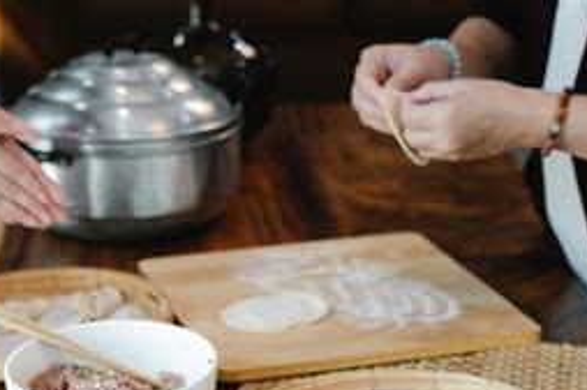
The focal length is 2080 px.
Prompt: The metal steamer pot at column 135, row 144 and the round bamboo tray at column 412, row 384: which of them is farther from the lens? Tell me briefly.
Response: I'd go with the metal steamer pot.

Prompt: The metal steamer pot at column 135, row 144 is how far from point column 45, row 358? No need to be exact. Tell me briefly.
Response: 0.4 meters

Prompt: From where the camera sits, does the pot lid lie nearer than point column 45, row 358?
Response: no

